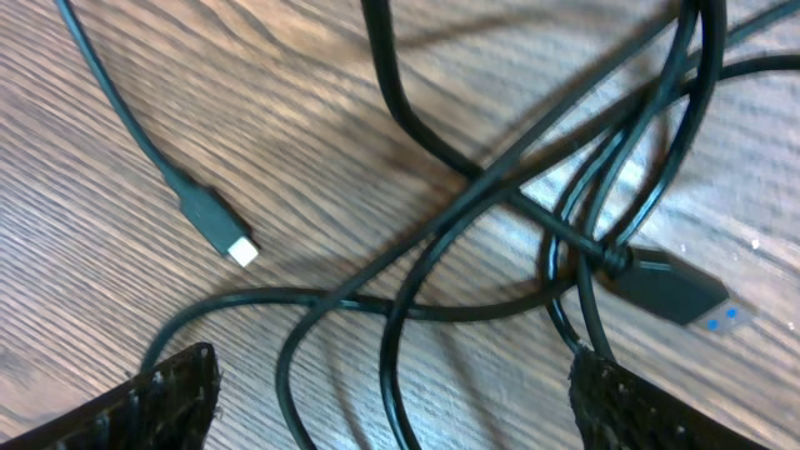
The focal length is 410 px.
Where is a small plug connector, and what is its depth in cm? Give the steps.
Position in the image: (663, 283)
Endpoints: (670, 319), (695, 268)
Span in pixels = √((695 − 670)² + (319 − 268)²) = 57 px
Real span ≈ 1.7 cm
Distance = focal length × real span / span in pixels = 410 × 1.7 / 57 = 12.2 cm
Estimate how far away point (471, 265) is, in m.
0.130
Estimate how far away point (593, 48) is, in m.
0.122
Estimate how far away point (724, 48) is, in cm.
11.6
